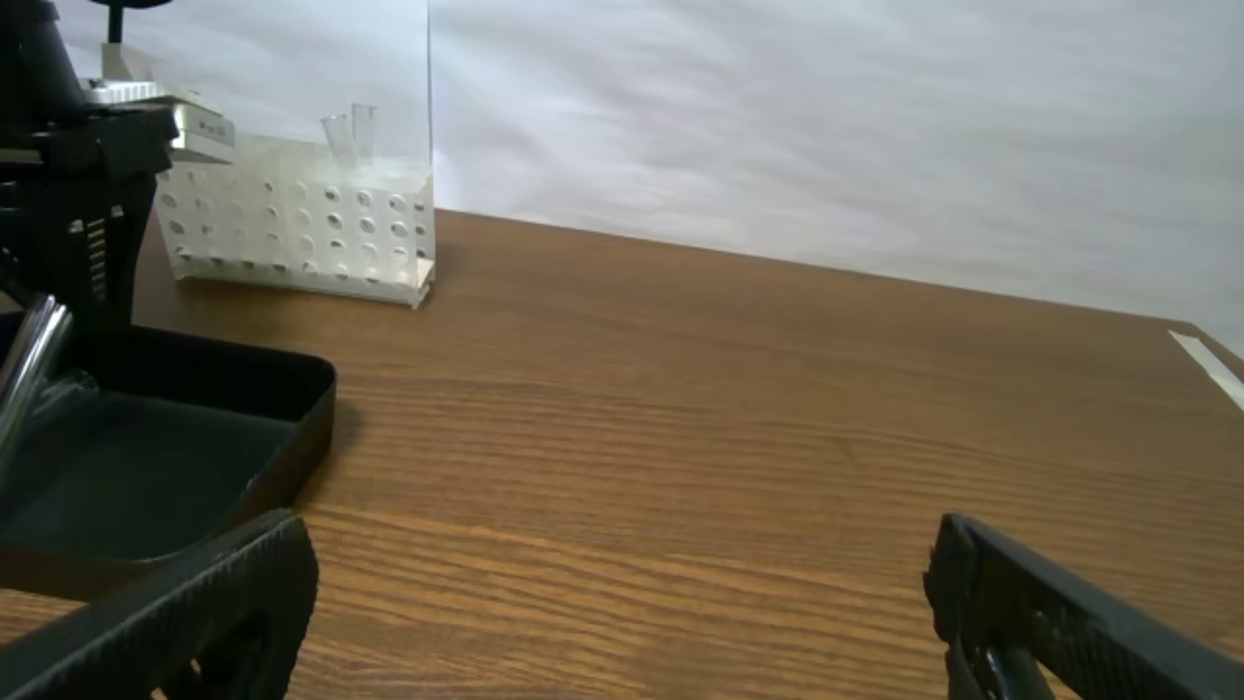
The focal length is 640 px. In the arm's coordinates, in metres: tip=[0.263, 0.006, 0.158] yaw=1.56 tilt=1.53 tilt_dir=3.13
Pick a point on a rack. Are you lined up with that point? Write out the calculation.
Rack: pixel (302, 232)
Where the gripper would land if lowered vertically: below the image
Offset right in the image ≈ -0.219 m
Offset up in the image ≈ 0.353 m
Image right, in the arm's axes = (cos(yaw), sin(yaw)) = (cos(1.56), sin(1.56)) = (0.011, 1.000)
Image up, in the arm's axes = (-sin(yaw), cos(yaw)) = (-1.000, 0.011)
Move = offset right * image right + offset up * image up = -0.219 * (0.011, 1.000) + 0.353 * (-1.000, 0.011) = (-0.355, -0.215) m
New position = tip + move = (0.263, 0.006) + (-0.355, -0.215) = (-0.092, -0.209) m
Length of the move = sqrt((-0.355)^2 + (-0.215)^2) = 0.415 m
Lined up (within 0.02 m)? 0.415 >= 0.02, so no
